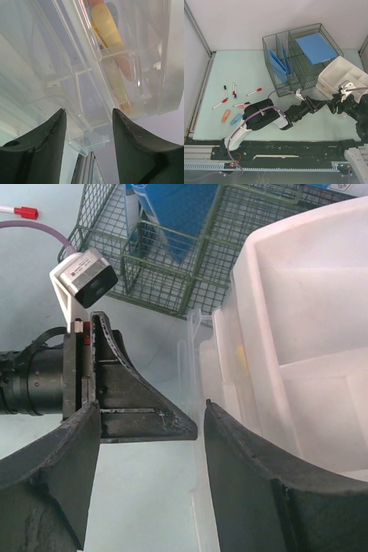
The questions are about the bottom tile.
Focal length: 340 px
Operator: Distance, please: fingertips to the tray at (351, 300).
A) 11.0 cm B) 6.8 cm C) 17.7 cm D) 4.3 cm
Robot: C
